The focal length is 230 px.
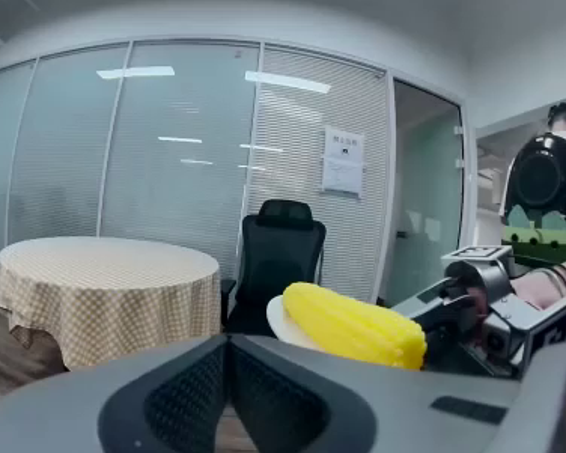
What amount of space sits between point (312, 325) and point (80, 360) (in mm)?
660

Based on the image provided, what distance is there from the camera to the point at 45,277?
393 mm

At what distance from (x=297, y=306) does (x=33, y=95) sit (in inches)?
105.09

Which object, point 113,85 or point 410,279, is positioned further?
point 410,279

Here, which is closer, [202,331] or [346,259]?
[202,331]

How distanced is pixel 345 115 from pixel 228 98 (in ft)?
2.930

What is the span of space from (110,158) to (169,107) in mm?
591

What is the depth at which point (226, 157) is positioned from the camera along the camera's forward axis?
1.508 meters

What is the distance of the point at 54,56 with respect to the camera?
1101mm

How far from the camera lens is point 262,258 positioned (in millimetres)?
1379

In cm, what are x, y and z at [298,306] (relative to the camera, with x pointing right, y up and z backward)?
(1.7, -7.6, -21.5)

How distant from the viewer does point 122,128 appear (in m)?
1.326

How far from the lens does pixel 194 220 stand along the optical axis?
1.478 metres

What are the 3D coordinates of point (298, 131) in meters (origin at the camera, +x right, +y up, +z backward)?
(0.133, 0.682, -1.608)

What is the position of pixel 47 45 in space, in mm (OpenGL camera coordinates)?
(-2076, 1808, -1047)

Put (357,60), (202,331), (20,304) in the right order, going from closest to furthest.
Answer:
(20,304) < (202,331) < (357,60)

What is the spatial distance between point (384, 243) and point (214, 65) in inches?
73.70

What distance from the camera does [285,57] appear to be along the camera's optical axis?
1.574 metres

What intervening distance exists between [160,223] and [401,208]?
186.4 centimetres

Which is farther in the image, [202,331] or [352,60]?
[352,60]

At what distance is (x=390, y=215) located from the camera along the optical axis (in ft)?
5.816

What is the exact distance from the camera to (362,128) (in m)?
1.721

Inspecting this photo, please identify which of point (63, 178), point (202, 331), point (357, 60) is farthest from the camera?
point (357, 60)
